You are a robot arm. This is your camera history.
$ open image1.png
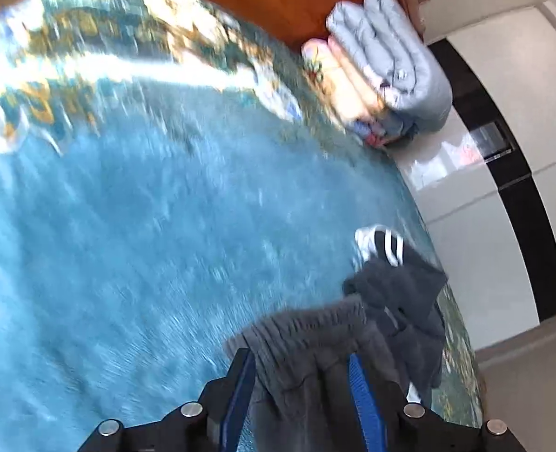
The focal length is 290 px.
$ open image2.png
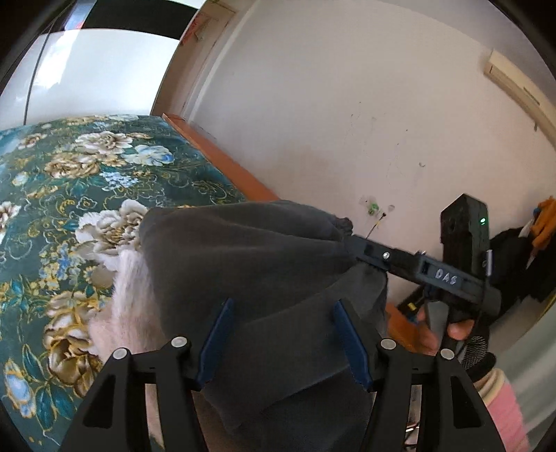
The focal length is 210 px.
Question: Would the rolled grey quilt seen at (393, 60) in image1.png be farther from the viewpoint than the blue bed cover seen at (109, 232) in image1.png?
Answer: yes

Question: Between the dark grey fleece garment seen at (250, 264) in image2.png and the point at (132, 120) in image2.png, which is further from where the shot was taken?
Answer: The point at (132, 120) in image2.png is more distant.

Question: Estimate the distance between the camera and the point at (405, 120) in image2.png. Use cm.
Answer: Looks like 114.0 cm.

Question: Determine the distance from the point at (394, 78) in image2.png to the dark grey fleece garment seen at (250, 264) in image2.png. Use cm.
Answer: Looks like 179.4 cm.

